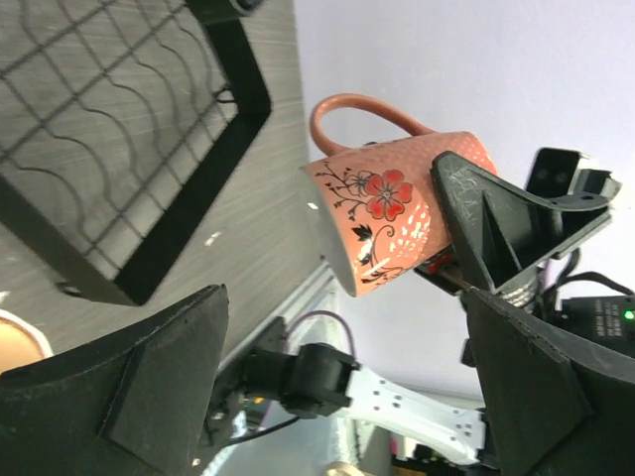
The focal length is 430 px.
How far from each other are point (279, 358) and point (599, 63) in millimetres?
596

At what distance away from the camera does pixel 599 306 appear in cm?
27.9

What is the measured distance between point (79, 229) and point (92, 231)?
0.012m

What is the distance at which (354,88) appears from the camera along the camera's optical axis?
0.703 meters

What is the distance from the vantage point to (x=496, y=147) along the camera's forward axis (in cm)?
65.0

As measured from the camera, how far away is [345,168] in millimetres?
225

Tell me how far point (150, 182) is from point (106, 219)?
0.058 meters

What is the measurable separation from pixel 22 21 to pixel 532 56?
0.591 meters

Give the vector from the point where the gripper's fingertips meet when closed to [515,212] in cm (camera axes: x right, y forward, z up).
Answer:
(10.1, 8.3, 3.3)

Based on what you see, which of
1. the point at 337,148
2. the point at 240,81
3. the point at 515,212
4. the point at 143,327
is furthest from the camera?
the point at 240,81

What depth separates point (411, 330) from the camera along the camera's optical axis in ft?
2.748

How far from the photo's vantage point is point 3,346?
210 mm

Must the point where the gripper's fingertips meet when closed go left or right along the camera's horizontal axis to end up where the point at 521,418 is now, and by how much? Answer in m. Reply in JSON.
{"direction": "right", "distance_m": 0.037}

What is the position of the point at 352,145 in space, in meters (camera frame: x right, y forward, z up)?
(0.062, 0.734, 0.159)

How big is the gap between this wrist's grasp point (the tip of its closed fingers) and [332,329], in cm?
74.2

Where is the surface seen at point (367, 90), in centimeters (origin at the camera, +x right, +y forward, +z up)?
(8.3, 69.6, 24.1)

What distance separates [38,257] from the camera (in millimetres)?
341

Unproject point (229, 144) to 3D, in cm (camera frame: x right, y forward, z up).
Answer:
(-9.5, 47.9, 10.3)

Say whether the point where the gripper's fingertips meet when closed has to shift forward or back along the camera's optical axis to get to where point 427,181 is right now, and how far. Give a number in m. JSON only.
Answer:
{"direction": "forward", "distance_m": 0.073}

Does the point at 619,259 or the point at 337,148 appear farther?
the point at 619,259

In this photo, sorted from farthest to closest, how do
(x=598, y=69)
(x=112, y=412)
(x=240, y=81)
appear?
(x=598, y=69) → (x=240, y=81) → (x=112, y=412)

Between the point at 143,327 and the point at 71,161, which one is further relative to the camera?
the point at 71,161

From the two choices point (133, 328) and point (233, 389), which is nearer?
point (133, 328)

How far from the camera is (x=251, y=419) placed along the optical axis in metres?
0.608

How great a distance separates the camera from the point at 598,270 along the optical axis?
25.47 inches

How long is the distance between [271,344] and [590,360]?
59.7 cm

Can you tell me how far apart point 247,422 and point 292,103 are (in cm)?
48.3
